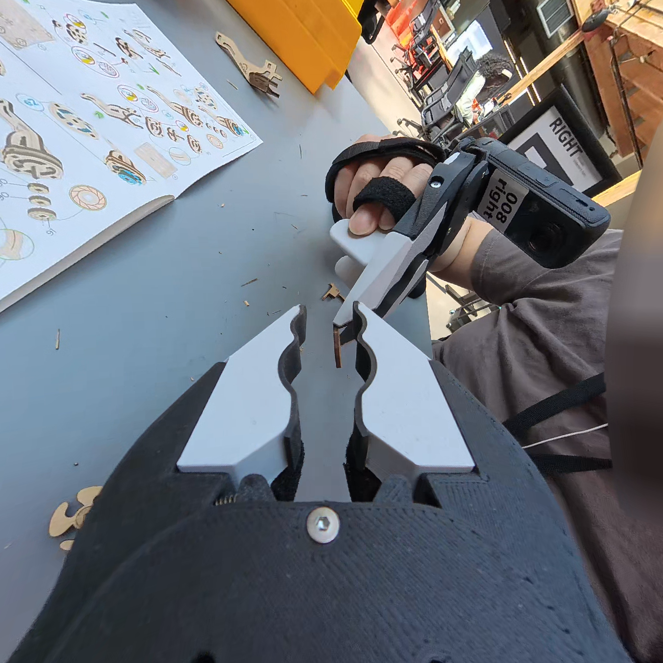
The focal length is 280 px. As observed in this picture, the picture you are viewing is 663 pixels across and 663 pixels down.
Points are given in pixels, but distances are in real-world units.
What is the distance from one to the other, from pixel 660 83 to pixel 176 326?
770.1cm

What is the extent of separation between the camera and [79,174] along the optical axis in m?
0.147

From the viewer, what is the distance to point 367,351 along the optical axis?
0.326 feet

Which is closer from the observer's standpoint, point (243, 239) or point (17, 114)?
point (17, 114)

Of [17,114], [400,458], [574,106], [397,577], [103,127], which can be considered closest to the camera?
[397,577]

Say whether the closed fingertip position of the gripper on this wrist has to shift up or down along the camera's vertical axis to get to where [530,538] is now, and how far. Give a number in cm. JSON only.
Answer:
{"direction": "down", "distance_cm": 5.3}

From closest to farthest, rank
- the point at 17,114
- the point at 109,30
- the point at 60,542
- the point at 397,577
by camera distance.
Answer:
the point at 397,577 → the point at 60,542 → the point at 17,114 → the point at 109,30

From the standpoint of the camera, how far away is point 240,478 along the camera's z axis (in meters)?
0.064

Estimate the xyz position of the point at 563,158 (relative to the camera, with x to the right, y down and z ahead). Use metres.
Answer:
(0.529, -0.395, 0.634)

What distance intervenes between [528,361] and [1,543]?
41.0cm

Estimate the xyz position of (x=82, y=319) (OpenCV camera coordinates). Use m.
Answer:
(-0.125, -0.006, 0.140)

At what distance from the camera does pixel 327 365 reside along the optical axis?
0.243 m

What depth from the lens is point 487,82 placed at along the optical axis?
264.8 centimetres

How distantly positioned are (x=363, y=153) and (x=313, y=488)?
242mm

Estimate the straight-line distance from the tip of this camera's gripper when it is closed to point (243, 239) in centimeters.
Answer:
12.3

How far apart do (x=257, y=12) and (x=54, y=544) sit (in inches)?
21.93

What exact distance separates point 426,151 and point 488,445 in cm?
20.7

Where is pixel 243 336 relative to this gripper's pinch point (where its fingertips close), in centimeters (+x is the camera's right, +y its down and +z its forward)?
(-6.2, 1.8, 4.5)

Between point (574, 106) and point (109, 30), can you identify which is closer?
point (109, 30)

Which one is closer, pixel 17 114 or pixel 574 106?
pixel 17 114

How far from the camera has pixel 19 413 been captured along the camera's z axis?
4.52 inches

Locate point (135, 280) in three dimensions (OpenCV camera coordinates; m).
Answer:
(-0.115, -0.030, 0.163)

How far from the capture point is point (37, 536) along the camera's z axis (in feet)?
0.349

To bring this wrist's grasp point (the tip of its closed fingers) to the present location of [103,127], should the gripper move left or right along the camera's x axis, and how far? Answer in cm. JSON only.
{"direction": "left", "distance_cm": 14.7}

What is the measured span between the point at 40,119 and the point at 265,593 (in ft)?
0.752

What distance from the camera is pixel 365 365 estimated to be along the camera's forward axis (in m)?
0.104

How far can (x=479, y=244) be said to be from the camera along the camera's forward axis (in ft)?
1.339
